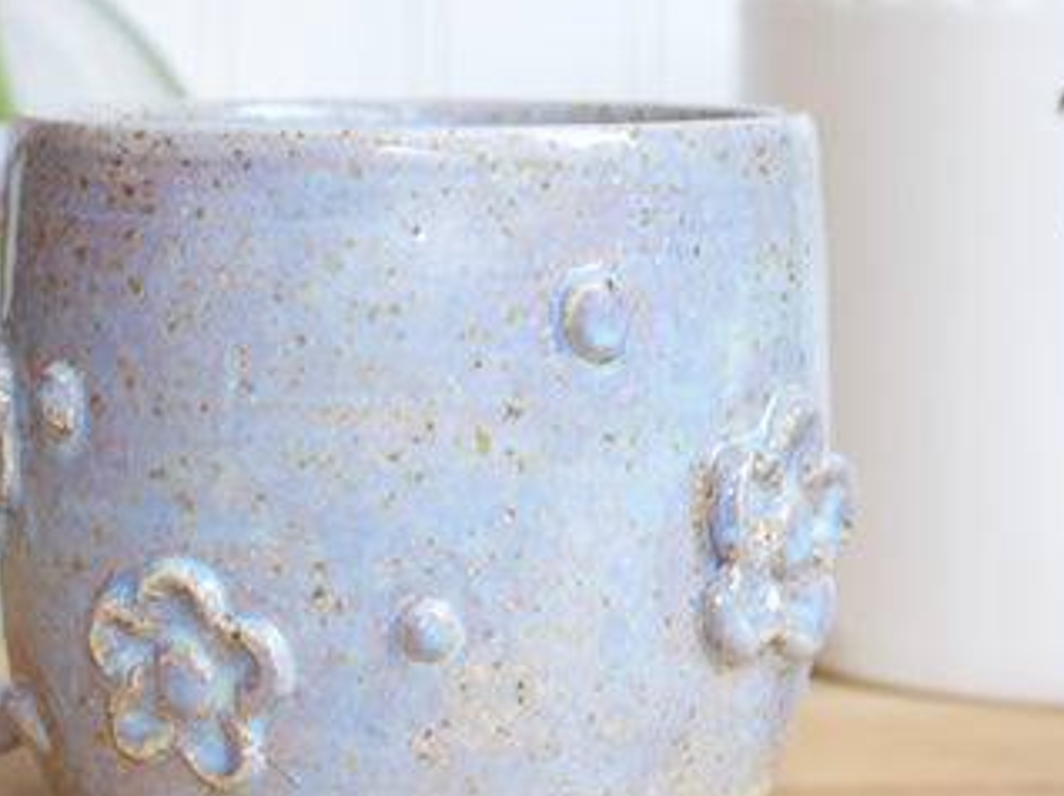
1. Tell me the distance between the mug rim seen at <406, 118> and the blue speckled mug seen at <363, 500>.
Around 9 centimetres.
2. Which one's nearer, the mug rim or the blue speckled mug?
The blue speckled mug.
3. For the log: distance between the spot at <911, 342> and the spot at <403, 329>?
Around 13 centimetres.
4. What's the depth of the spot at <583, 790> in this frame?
Around 40 centimetres.
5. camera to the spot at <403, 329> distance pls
Around 39 centimetres.
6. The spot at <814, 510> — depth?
Around 42 centimetres.
